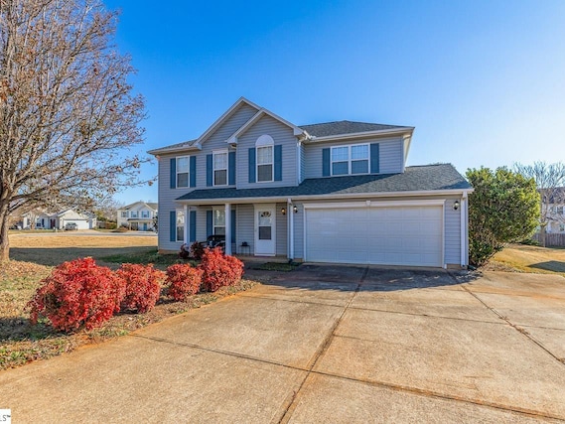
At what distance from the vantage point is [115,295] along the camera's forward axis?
4765 millimetres

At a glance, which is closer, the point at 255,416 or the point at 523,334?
the point at 255,416

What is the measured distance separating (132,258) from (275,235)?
276 inches

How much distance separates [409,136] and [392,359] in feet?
35.4

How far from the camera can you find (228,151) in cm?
1444

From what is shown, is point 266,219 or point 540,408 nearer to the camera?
point 540,408

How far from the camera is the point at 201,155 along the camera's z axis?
592 inches

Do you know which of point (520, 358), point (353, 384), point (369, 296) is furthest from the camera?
point (369, 296)

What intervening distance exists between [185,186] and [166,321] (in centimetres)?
1129

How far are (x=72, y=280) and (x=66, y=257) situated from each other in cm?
1140

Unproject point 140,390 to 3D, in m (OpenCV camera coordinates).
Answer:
(-1.48, 1.86, 2.97)

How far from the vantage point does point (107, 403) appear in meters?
2.76

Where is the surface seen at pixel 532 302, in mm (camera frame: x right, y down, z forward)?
(5766, 2084, 6563)

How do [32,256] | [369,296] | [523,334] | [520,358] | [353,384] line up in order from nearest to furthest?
[353,384], [520,358], [523,334], [369,296], [32,256]

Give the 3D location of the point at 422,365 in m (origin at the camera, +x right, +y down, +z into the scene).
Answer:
(1.75, 1.92, 3.56)

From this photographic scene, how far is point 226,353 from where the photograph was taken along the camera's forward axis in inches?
153

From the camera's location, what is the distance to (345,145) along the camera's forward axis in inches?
510

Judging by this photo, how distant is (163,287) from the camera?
24.7 ft

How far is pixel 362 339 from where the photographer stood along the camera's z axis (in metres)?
4.36

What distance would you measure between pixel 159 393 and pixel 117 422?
1.52 feet

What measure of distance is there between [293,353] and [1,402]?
10.1 feet

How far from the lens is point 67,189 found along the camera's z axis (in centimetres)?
930

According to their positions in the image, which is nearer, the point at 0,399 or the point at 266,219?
the point at 0,399
